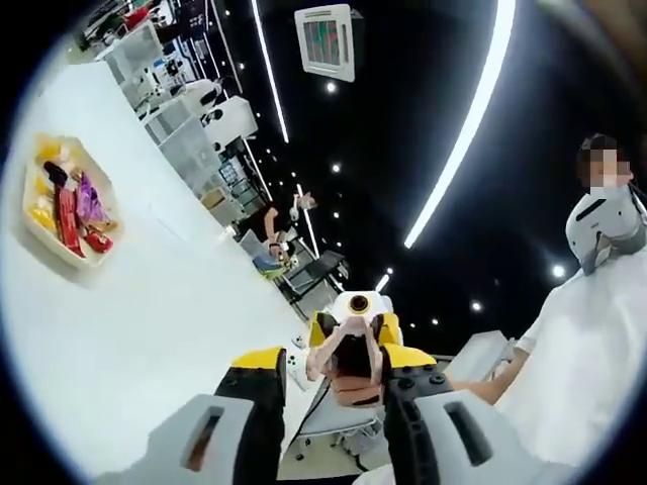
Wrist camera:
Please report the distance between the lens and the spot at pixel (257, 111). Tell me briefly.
Looks like 4.68 metres.
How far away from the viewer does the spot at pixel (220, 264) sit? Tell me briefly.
0.77 metres or so.
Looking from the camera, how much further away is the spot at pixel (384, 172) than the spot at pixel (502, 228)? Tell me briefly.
Around 1.19 metres deeper.
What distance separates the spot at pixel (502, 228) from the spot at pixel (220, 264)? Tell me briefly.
It's about 2.69 metres.
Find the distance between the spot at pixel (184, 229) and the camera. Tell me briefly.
The spot at pixel (184, 229) sits about 0.57 metres away.
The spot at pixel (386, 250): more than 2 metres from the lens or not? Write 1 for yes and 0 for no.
1
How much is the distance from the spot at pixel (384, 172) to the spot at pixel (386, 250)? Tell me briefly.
Just about 1.80 metres.
